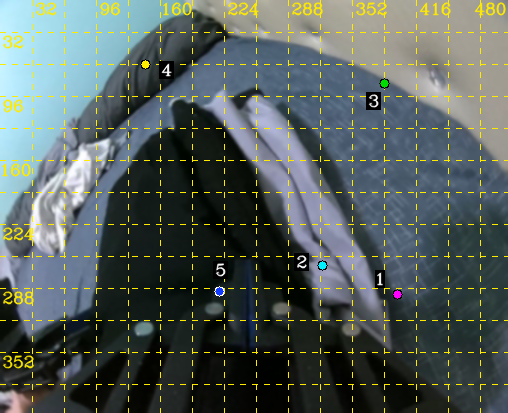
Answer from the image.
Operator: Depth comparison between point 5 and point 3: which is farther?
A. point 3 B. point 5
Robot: A. point 3
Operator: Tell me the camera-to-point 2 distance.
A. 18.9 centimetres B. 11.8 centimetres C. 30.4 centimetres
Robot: B. 11.8 centimetres
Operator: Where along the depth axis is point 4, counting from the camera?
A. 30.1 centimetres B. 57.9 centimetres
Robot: B. 57.9 centimetres
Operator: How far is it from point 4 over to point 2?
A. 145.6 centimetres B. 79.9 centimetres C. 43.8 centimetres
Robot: B. 79.9 centimetres
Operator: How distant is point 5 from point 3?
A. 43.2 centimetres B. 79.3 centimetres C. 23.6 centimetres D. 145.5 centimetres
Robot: C. 23.6 centimetres
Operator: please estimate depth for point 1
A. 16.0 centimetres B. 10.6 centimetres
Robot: B. 10.6 centimetres
